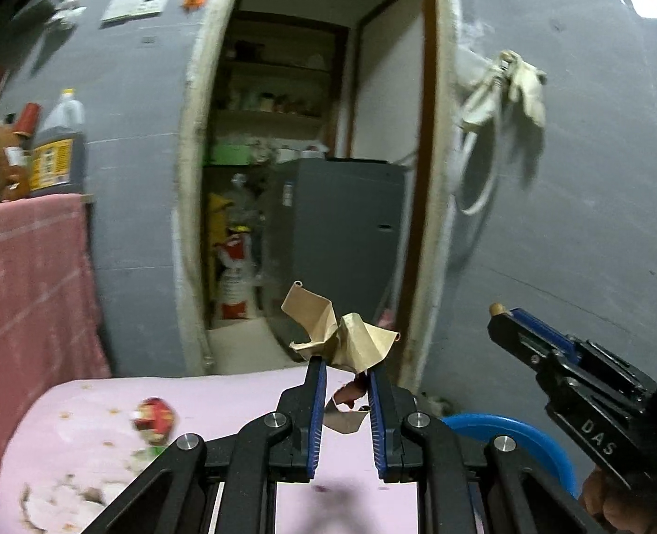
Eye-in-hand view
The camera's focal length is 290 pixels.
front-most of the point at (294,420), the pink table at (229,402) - the point at (294,420)
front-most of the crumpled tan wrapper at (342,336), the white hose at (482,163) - the crumpled tan wrapper
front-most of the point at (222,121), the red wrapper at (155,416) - the red wrapper at (155,416)
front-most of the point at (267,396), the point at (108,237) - the point at (267,396)
